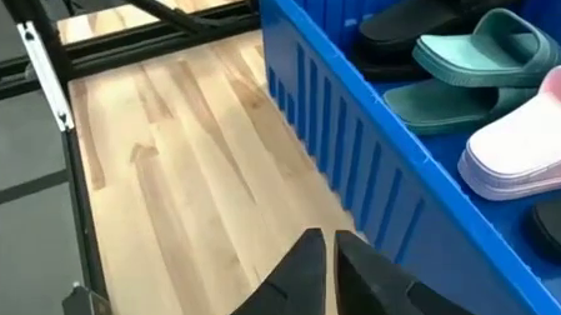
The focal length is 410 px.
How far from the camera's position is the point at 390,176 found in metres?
0.33

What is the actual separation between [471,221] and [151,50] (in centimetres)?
59.6

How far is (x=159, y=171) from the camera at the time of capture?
1.764 feet

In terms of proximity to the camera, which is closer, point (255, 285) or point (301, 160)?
point (255, 285)

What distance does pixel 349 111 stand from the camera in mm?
381

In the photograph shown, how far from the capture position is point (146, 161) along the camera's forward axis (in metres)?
0.55

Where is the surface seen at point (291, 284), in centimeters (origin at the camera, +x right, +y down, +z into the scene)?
(0.2, 2.3, 7.3)

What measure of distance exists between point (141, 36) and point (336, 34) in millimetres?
329

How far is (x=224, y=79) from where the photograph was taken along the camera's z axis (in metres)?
0.65

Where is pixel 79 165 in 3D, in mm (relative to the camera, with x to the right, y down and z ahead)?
(-265, 11, 549)

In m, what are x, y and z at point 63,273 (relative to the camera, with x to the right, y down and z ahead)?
(-0.711, 0.379, 1.344)

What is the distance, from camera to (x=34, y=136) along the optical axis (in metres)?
1.76

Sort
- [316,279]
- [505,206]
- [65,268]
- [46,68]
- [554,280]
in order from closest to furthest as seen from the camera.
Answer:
1. [316,279]
2. [554,280]
3. [505,206]
4. [46,68]
5. [65,268]

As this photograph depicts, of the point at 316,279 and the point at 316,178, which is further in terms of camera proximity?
the point at 316,178

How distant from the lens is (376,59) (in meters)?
0.61

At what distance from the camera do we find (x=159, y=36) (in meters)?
0.71

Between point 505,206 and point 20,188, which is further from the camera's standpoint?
point 20,188

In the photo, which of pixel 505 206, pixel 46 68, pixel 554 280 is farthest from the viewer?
pixel 46 68

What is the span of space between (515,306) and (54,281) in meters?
1.44

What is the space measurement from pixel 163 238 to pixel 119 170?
12.6 centimetres

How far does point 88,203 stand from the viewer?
0.51m

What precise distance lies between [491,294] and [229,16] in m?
0.65

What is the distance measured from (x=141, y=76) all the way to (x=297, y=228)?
1.223 feet
